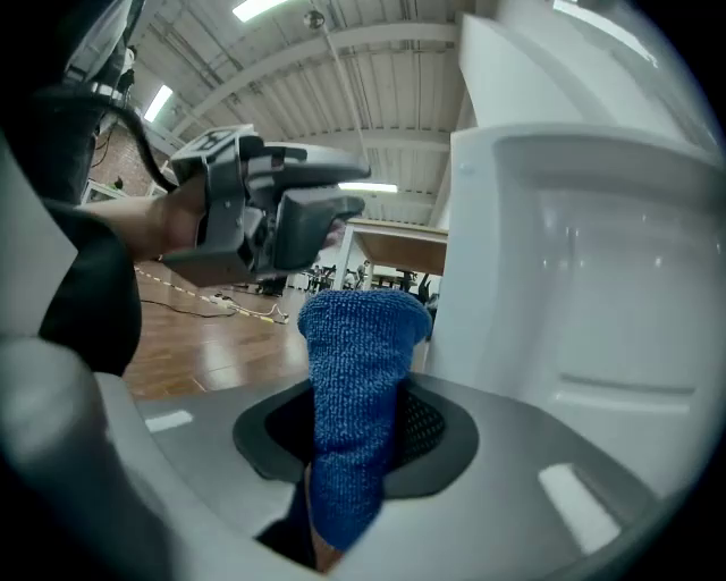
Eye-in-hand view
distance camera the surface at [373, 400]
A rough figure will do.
7 centimetres.
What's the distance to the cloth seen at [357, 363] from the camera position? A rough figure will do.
7 centimetres.
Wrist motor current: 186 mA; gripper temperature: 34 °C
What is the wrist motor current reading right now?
186 mA
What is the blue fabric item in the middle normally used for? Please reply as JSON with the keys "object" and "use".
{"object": "blue cloth", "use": "wiping and drying surfaces"}
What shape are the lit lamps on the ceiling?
Long, thin rectangles
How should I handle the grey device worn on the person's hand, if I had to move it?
Gently, without tugging its cable.
